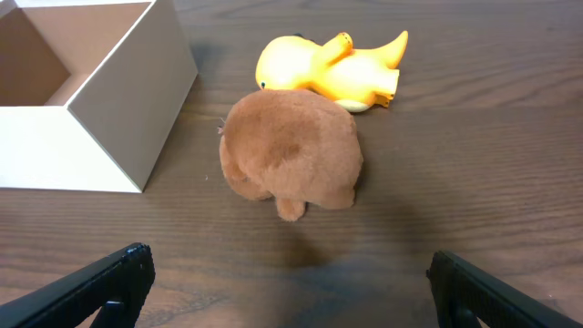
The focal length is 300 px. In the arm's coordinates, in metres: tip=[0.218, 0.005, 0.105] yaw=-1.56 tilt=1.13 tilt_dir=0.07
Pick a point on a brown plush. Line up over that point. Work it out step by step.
Brown plush: at (291, 156)
Spot straight below the gripper: below the image
Offset right in the image ~ -0.004 m
Offset up in the image ~ 0.091 m
Image right, in the arm's axes = (cos(yaw), sin(yaw)) = (cos(-1.56), sin(-1.56)) = (0.011, -1.000)
Image up, in the arm's axes = (-sin(yaw), cos(yaw)) = (1.000, 0.011)
Move = offset right * image right + offset up * image up = -0.004 * (0.011, -1.000) + 0.091 * (1.000, 0.011) = (0.091, 0.005) m
New position = tip + move = (0.218, 0.005) + (0.091, 0.005) = (0.309, 0.010) m
Distance to move = sqrt(0.091**2 + 0.005**2) = 0.091 m
Already lined up (within 0.02 m)? 0.091 >= 0.02, so no
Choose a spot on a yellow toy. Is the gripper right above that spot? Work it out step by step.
Yellow toy: at (332, 67)
Spot straight below the gripper: below the image
Offset right in the image ~ 0.032 m
Offset up in the image ~ 0.204 m
Image right, in the arm's axes = (cos(yaw), sin(yaw)) = (cos(-1.56), sin(-1.56)) = (0.011, -1.000)
Image up, in the arm's axes = (-sin(yaw), cos(yaw)) = (1.000, 0.011)
Move = offset right * image right + offset up * image up = 0.032 * (0.011, -1.000) + 0.204 * (1.000, 0.011) = (0.204, -0.030) m
New position = tip + move = (0.218, 0.005) + (0.204, -0.030) = (0.422, -0.025) m
Distance to move = sqrt(0.204**2 + (-0.030)**2) = 0.206 m
Lined up (within 0.02 m)? 0.206 >= 0.02, so no
